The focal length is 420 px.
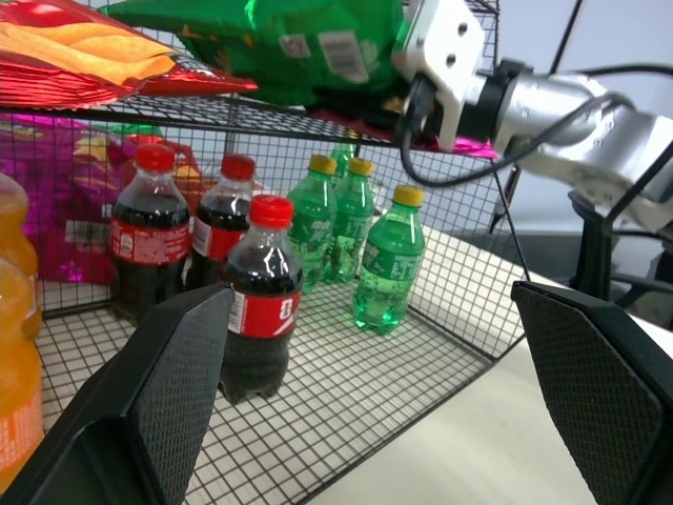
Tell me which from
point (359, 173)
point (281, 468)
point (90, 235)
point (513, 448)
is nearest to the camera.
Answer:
point (281, 468)

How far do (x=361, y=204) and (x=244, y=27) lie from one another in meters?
0.294

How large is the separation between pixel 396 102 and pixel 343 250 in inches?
10.34

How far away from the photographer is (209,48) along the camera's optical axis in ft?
0.819

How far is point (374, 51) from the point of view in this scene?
0.741 feet

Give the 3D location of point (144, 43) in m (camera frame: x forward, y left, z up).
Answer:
(0.178, 0.084, 0.094)

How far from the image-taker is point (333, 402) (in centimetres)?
33.9

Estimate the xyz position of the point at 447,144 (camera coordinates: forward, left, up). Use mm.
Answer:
(279, -75, 76)

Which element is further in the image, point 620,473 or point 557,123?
point 557,123

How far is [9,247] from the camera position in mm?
270

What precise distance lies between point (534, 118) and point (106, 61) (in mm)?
243

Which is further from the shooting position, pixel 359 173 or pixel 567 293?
pixel 359 173

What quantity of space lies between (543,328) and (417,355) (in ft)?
1.164

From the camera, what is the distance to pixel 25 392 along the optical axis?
0.197m

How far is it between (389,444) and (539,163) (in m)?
0.231

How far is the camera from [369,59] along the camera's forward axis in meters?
0.231

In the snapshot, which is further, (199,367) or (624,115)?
(624,115)

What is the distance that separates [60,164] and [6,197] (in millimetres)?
186

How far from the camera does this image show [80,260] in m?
0.403

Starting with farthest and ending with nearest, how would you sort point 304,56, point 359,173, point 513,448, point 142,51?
point 359,173 > point 513,448 > point 304,56 > point 142,51

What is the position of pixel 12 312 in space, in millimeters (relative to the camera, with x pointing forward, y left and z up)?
(182, 145, -25)

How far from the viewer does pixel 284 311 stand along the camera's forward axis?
0.289 metres

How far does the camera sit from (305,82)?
26.0 centimetres
